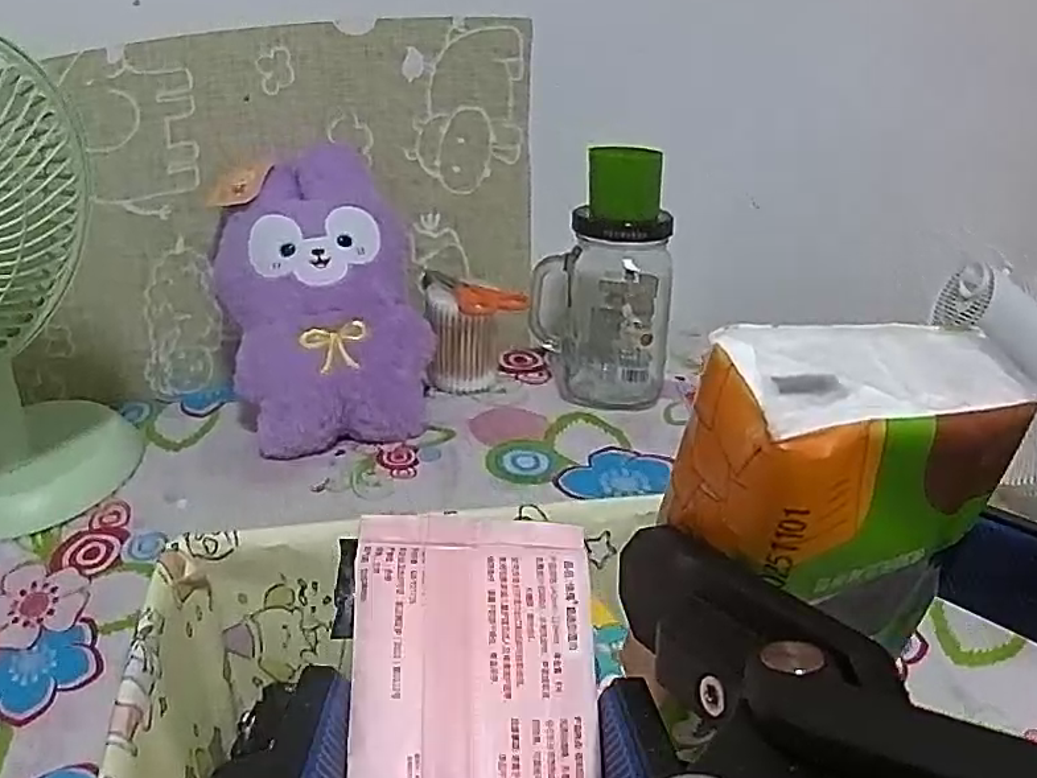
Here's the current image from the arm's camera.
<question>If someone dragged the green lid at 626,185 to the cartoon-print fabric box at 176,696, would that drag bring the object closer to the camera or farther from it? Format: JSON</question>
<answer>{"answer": "closer"}</answer>
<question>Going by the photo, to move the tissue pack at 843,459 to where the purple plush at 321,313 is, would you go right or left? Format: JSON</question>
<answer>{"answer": "left"}</answer>
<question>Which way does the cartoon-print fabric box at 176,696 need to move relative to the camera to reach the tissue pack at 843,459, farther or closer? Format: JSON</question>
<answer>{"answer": "closer"}</answer>
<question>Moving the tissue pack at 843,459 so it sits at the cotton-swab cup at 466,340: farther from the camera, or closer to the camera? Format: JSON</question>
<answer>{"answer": "farther"}</answer>
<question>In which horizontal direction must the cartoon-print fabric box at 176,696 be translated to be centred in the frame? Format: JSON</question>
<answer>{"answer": "right"}</answer>
